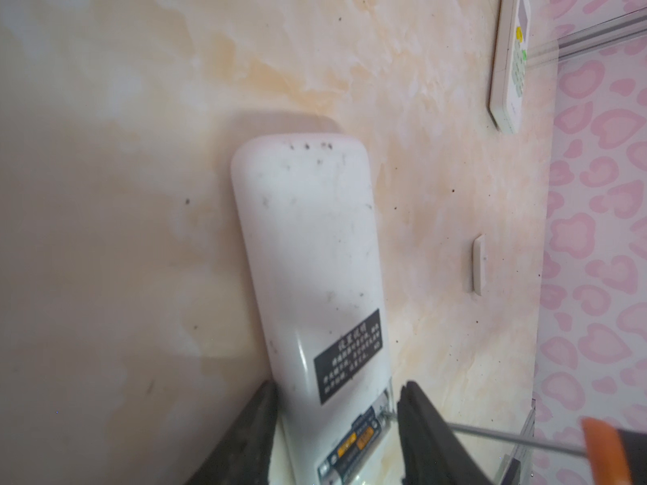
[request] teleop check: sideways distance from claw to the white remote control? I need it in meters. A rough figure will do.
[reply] The off-center distance of the white remote control from the gripper centerline is 0.15 meters to the right.
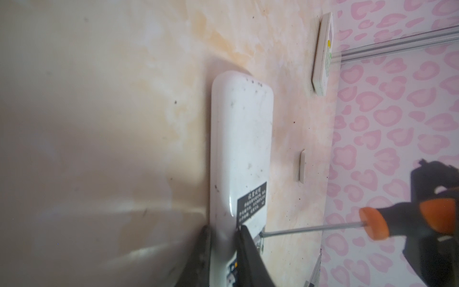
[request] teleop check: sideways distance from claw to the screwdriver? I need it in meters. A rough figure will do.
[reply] The off-center distance of the screwdriver from the gripper centerline is 0.10 meters to the right.
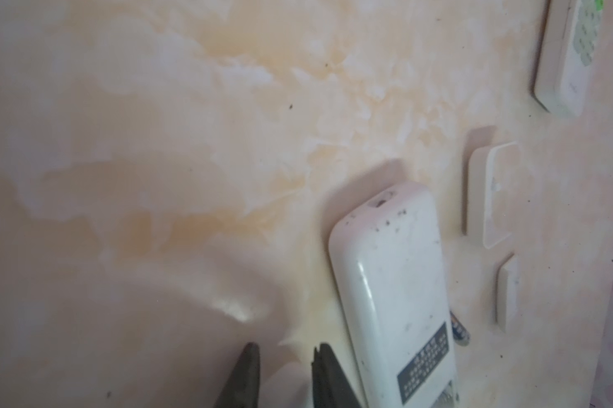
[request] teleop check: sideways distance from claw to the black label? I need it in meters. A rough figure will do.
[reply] The off-center distance of the black label from the gripper centerline is 0.06 meters to the right.
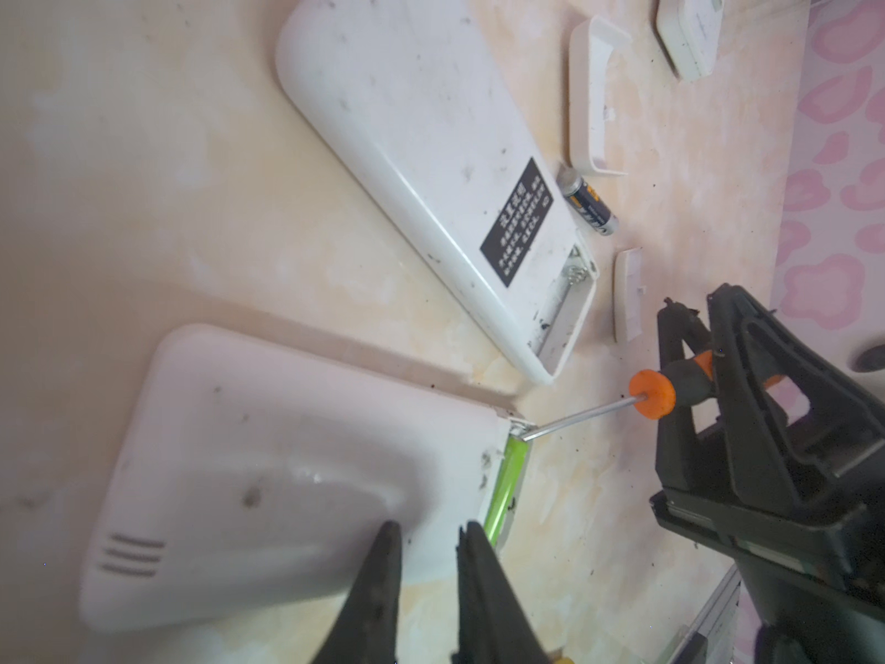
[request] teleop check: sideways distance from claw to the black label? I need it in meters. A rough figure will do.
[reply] The off-center distance of the black label from the gripper centerline is 0.03 meters to the right.
